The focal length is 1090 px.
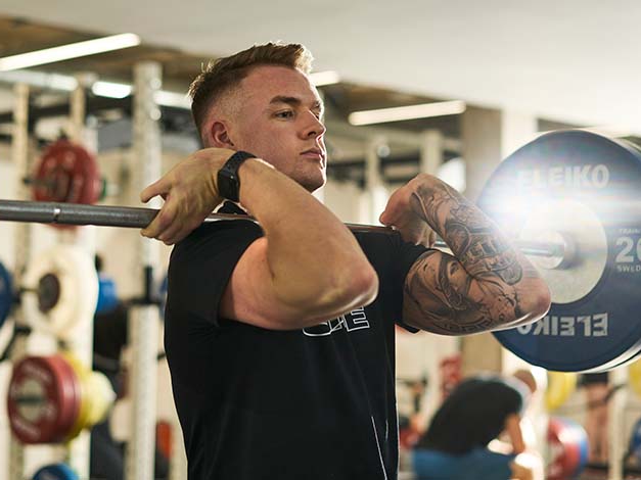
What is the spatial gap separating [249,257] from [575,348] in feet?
2.83

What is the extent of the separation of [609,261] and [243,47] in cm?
315

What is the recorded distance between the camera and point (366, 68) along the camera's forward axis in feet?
17.6

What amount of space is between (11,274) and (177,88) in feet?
10.2

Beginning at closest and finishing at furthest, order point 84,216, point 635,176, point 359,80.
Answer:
1. point 84,216
2. point 635,176
3. point 359,80

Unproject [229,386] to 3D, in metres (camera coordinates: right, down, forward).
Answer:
(-0.13, 0.20, 1.51)

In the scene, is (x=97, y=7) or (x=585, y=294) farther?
(x=97, y=7)

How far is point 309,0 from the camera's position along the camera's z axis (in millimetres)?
4059

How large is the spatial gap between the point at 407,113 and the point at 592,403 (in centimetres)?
252

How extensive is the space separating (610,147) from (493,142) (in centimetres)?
430

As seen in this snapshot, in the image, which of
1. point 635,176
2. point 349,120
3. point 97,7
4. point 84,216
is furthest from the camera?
point 349,120

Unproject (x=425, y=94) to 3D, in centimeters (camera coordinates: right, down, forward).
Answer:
(59, -81, 611)

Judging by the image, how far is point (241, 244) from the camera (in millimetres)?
1505

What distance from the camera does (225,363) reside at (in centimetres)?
152

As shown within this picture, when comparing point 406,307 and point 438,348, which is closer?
point 406,307

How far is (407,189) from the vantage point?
181 cm

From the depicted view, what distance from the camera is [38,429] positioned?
4738 millimetres

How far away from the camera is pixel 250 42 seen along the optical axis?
480 cm

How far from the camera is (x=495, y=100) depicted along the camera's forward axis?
615 centimetres

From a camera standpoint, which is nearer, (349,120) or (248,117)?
(248,117)

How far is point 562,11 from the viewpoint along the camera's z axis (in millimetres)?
4144

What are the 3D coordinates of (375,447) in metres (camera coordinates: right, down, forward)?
(0.08, 0.29, 1.54)

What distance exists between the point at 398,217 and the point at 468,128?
189 inches
